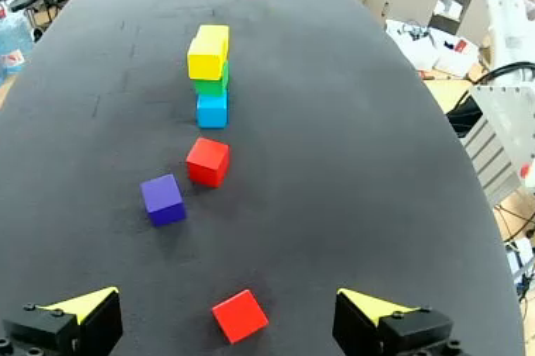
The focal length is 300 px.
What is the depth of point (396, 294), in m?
0.224
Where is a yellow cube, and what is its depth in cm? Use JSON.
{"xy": [207, 52], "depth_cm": 25.2}
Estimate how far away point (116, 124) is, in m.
0.325
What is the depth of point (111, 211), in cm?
26.7
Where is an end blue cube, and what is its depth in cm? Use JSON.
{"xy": [210, 107], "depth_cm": 29.7}
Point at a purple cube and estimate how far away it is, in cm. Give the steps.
Position in the image: (161, 192)
Endpoints: (156, 179), (169, 221)
Apparent size = √((169 - 156)² + (221 - 179)²) = 44 px
Actual size ≈ 3.7 cm
Distance = focal length × actual size / apparent size = 300 × 3.7 / 44 = 25.2 cm
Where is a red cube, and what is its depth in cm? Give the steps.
Position in the image: (207, 158)
Endpoints: (200, 184), (213, 140)
Apparent size = √((213 - 200)² + (184 - 140)²) = 46 px
Actual size ≈ 4.2 cm
Distance = focal length × actual size / apparent size = 300 × 4.2 / 46 = 27.4 cm
